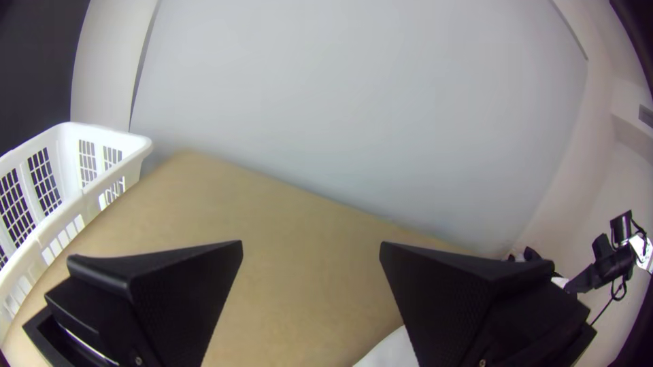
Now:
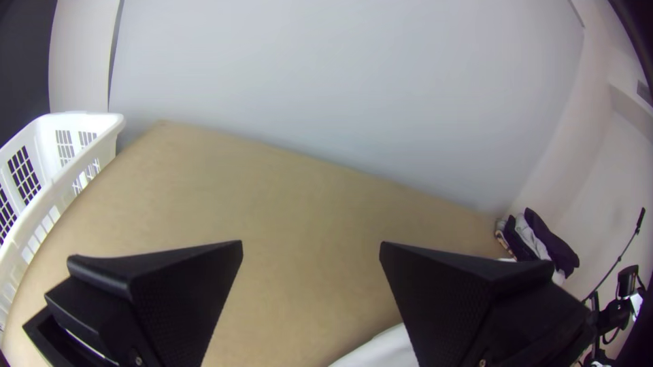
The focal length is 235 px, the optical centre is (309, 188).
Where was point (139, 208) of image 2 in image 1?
[166, 230]
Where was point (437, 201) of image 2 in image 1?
[439, 242]
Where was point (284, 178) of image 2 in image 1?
[299, 216]
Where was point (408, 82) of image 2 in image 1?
[417, 128]
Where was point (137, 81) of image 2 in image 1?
[161, 105]
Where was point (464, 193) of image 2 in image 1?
[467, 234]
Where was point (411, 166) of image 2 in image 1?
[417, 208]
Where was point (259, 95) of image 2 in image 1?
[278, 134]
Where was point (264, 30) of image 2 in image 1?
[287, 72]
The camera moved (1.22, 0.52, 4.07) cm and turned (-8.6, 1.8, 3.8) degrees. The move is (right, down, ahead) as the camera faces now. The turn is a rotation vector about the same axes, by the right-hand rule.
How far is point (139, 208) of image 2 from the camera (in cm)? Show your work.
Match in image 1: (166, 230)
Lens distortion: too large to triangulate
Depth by eye ≈ 25.2 cm
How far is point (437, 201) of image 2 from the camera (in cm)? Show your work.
Match in image 1: (439, 242)
Lens distortion: too large to triangulate
Depth by eye ≈ 57.8 cm
